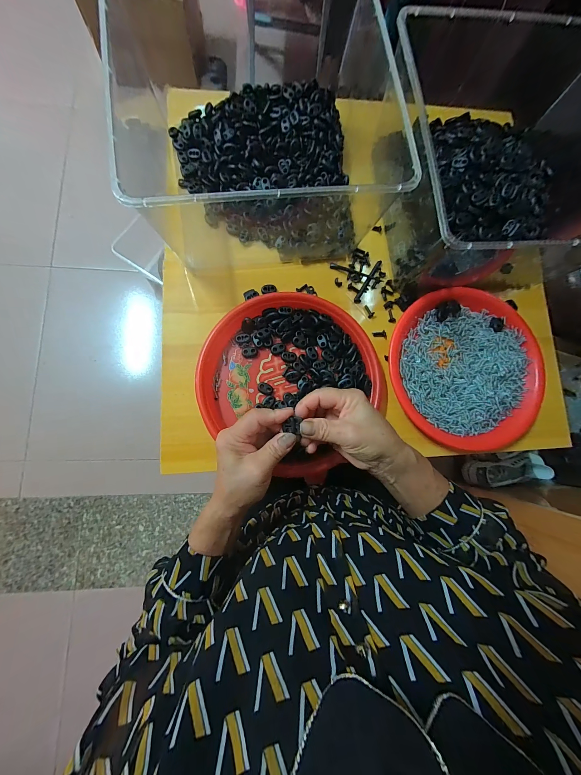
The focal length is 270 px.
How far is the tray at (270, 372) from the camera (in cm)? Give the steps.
Endpoints: (194, 387), (387, 387)
True span ≈ 26.0 cm
Span in the image = 387 - 194 = 193 px
Depth = focal length * true span / span in the image = 270 * 26.0 / 193 = 36.4 cm
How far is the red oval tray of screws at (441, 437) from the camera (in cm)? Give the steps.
Endpoints: (467, 287), (467, 454)
True span ≈ 23.9 cm
Span in the image = 454 - 287 = 167 px
Depth = focal length * true span / span in the image = 270 * 23.9 / 167 = 38.6 cm
